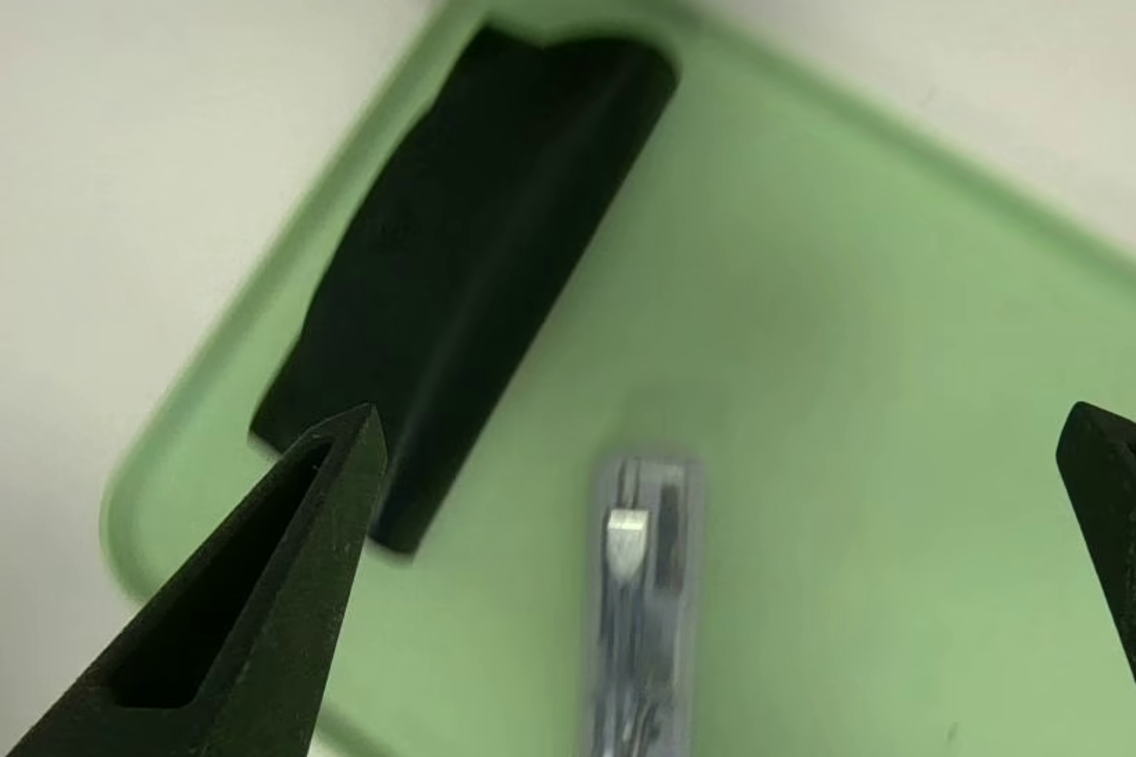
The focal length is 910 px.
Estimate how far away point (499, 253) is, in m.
0.268
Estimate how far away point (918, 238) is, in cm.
30.0
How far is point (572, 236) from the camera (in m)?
0.283
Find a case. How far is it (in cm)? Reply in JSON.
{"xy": [639, 649], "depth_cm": 28.3}
